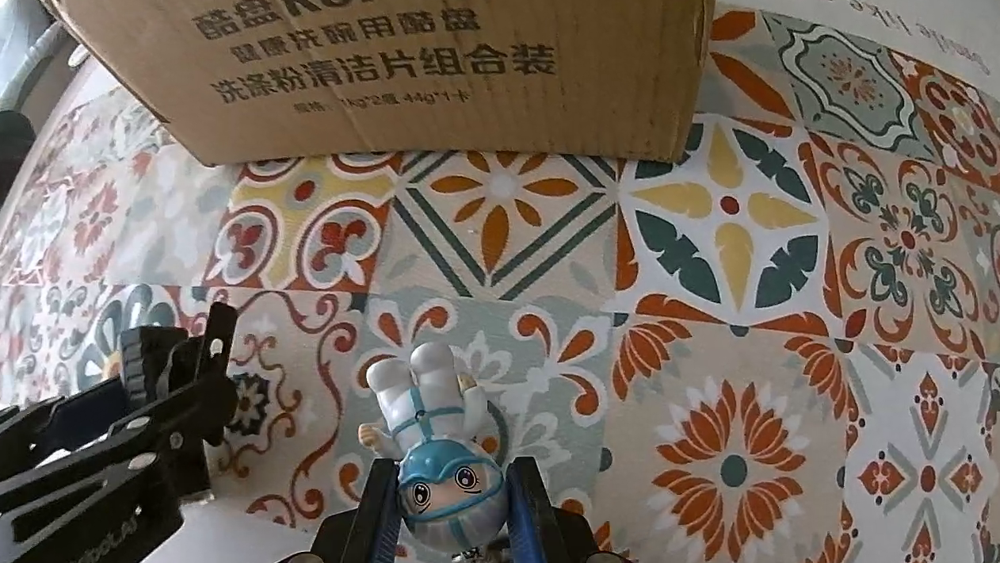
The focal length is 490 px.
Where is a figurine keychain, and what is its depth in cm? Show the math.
Position in the image: (452, 492)
Edges: (402, 515), (499, 468)
Apparent size = √((499 − 402)² + (515 − 468)²) = 108 px
Actual size ≈ 2.4 cm
Distance from the camera = focal length × actual size / apparent size = 490 × 2.4 / 108 = 10.9 cm
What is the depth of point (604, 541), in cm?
14.0
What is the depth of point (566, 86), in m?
0.140
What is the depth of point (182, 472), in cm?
15.5
